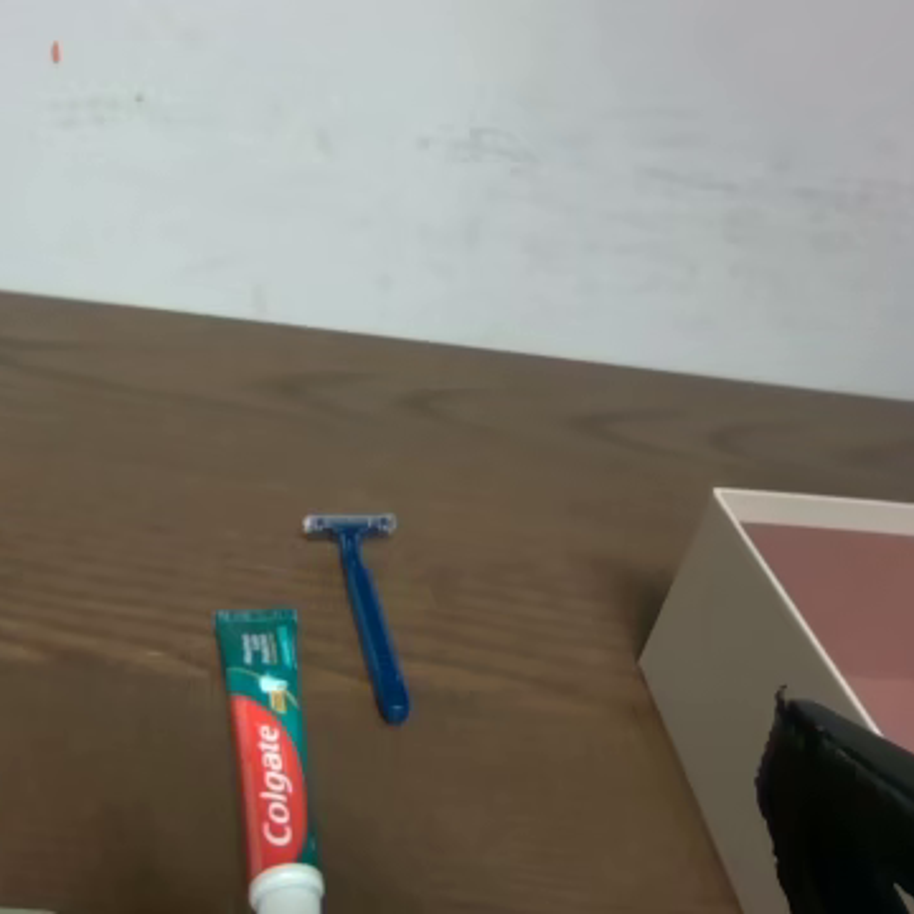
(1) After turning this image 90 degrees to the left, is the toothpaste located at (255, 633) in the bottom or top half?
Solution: Bottom
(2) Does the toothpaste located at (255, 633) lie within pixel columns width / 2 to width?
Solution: No
